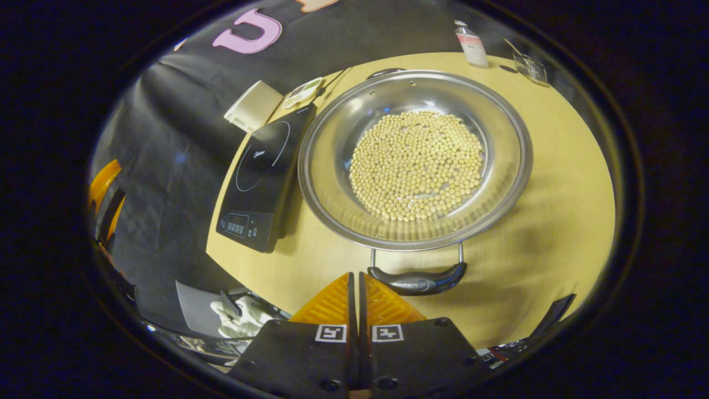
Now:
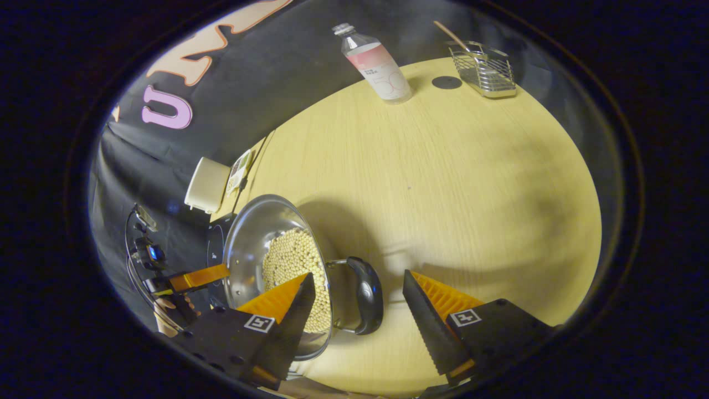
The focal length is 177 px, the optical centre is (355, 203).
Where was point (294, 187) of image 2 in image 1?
hidden
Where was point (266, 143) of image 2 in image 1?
[342, 75]
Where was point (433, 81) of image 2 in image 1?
[500, 65]
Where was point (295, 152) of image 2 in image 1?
hidden
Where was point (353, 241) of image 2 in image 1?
hidden
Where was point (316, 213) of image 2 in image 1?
hidden
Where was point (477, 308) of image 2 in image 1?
on the gripper
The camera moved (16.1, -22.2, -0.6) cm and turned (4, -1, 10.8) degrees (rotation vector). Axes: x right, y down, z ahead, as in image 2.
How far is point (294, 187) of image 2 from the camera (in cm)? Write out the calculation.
In image 1: hidden, so can't triangulate
Depth by eye ≈ 31.7 cm
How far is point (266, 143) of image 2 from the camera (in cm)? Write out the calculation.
In image 1: (342, 75)
Lens distortion: too large to triangulate
Depth by eye ≈ 48.4 cm
